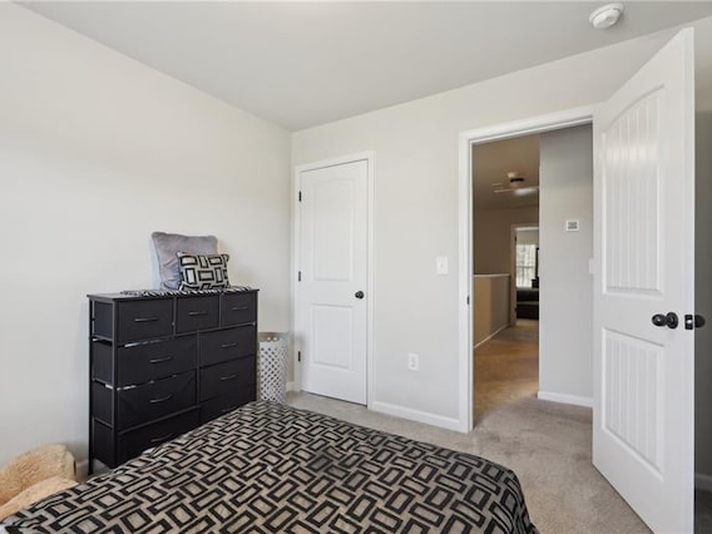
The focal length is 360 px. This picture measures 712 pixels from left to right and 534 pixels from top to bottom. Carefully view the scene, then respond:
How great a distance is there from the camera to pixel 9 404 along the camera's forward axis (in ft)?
5.61

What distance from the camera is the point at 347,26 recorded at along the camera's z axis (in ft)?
6.43

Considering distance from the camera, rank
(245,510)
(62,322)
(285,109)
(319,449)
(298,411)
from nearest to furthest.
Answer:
(245,510) → (319,449) → (298,411) → (62,322) → (285,109)

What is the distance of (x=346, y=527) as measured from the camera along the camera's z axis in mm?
833

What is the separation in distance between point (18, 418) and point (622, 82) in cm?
379

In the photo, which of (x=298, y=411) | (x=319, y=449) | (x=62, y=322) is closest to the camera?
(x=319, y=449)

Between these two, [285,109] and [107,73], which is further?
[285,109]

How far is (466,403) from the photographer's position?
2642 millimetres

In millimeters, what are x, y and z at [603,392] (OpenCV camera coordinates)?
(1368, 699, 2074)

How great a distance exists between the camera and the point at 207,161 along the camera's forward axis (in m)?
2.71

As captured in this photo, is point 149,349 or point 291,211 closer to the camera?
point 149,349

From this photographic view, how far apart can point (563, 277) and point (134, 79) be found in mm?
3724

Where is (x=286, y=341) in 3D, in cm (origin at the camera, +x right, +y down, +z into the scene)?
(-62, 66, 316)

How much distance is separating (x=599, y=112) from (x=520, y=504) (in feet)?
6.97

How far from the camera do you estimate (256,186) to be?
316 centimetres

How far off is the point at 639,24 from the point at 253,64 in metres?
2.21

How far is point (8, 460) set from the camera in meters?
1.70

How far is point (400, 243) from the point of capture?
2971 mm

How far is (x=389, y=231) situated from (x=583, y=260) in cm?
178

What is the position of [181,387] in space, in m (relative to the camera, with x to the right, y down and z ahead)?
(-1.03, 0.71, 2.06)

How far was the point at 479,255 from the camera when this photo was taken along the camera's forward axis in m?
9.34

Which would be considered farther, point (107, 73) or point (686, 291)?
point (107, 73)

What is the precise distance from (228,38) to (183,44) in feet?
0.96
